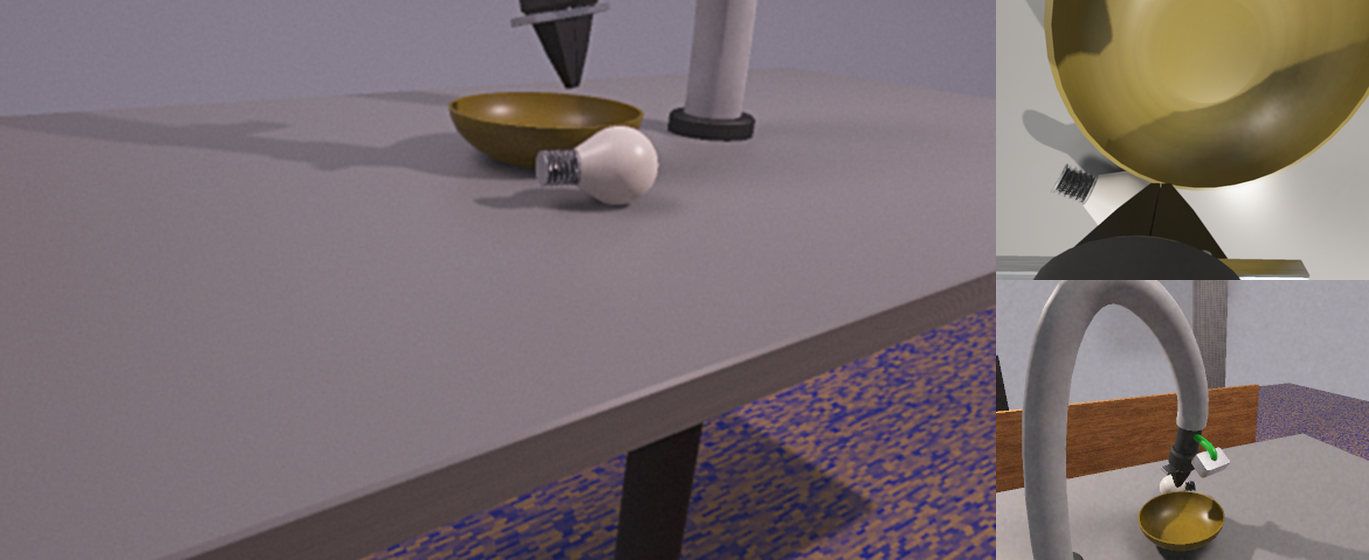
straight-line distance the surface at <1246, 203> to the bulb at pixel <1098, 190>: 16.1 centimetres.
camera depth of the bowl at pixel <1209, 81>: 15.8 centimetres.
the bulb at pixel <1098, 190> distance to camera: 17.0 centimetres.
depth to the surface at <1106, 80>: 13.8 centimetres.
viewer distance to the surface at <1159, 37>: 13.9 centimetres.
sensor-to-surface at <1322, 154> distance: 21.3 centimetres.
farther from camera (the surface at <1246, 203> vs the surface at <1255, 0>): The surface at <1246, 203>.
the bowl at pixel <1209, 81>–the surface at <1106, 80> distance: 7.0 centimetres.
